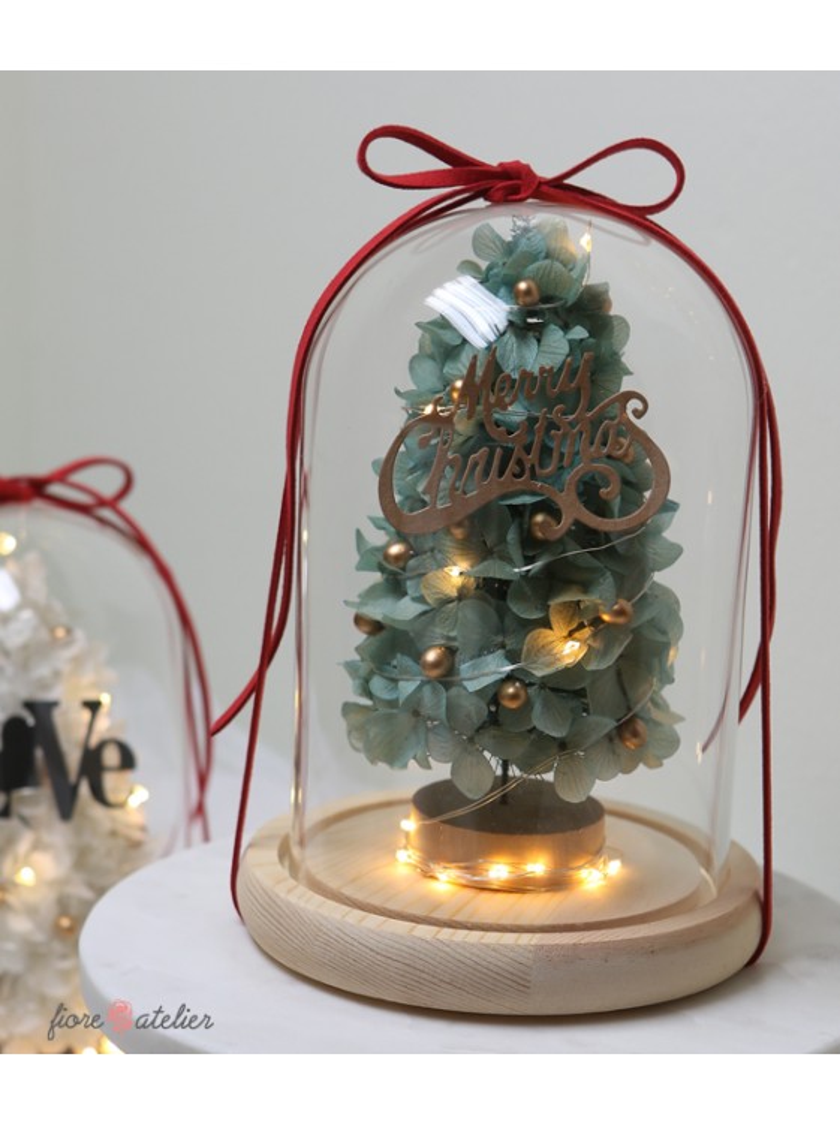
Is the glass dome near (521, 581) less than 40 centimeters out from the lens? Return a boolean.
False
